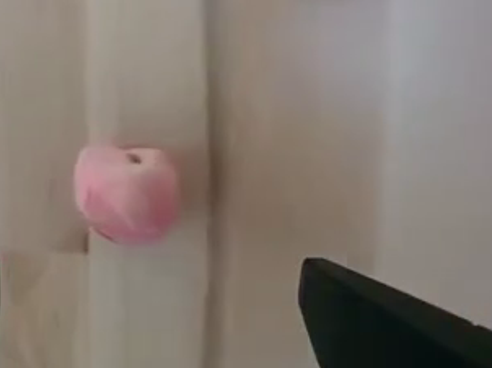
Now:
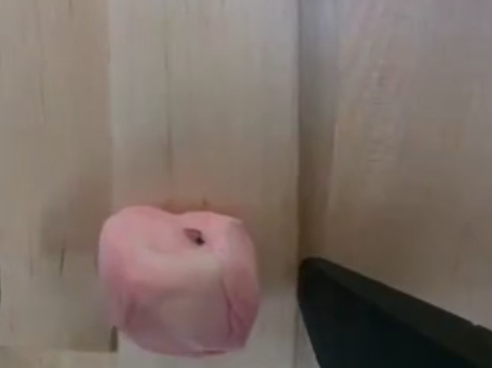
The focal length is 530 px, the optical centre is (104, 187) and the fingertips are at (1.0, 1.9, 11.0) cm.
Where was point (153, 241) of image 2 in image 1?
[108, 161]
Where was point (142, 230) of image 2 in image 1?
[101, 156]
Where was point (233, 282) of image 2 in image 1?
[159, 186]
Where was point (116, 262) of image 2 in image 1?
[84, 174]
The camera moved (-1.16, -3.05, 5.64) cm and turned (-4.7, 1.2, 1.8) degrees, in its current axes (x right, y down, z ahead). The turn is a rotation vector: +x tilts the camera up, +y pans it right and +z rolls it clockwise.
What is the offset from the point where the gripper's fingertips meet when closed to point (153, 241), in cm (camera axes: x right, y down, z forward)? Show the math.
In image 1: (108, 161)
Lens distortion: small
With the camera's turn undone = (108, 161) rotated by (4.7, -1.2, -1.8) degrees = (95, 117)
Parallax in y = 117 - 241 = -124 px
Pixels from centre = 117 - 187 = -70 px
Depth = (focal length * move down - pixels from centre * move ahead) / parallax = (530 * (-3.05) - (-70) * 5.64) / (-124) = (-1616.5 - (-394.8)) / (-124) = -1221.7 / (-124) = 9.9 cm
Right of the camera = (x - centre x) * depth / focal length = (153 - 104) * 9.9 / 530 = 0.9 cm
Down from the camera = (y - centre y) * depth / focal length = (241 - 187) * 9.9 / 530 = 1.0 cm
From the fingertips = (right, down, depth) - fingertips = (0.9, 1.0, 9.9) - (1.0, 1.9, 11.0) = (-0.1, -0.9, -1.1) cm
Between the fingers? maybe
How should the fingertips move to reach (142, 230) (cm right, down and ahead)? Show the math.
In image 1: (101, 156)
Lens distortion: small
With the camera's turn undone = (101, 156) rotated by (4.7, -1.2, -1.8) degrees = (88, 112)
Parallax in y = 112 - 230 = -118 px
Pixels from centre = 112 - 187 = -75 px
Depth = (focal length * move down - pixels from centre * move ahead) / parallax = (530 * (-3.05) - (-75) * 5.64) / (-118) = (-1616.5 - (-423)) / (-118) = -1193.5 / (-118) = 10.1 cm
Right of the camera = (x - centre x) * depth / focal length = (142 - 104) * 10.1 / 530 = 0.7 cm
Down from the camera = (y - centre y) * depth / focal length = (230 - 187) * 10.1 / 530 = 0.8 cm
From the fingertips = (right, down, depth) - fingertips = (0.7, 0.8, 10.1) - (1.0, 1.9, 11.0) = (-0.3, -1.1, -0.9) cm
Between the fingers? maybe
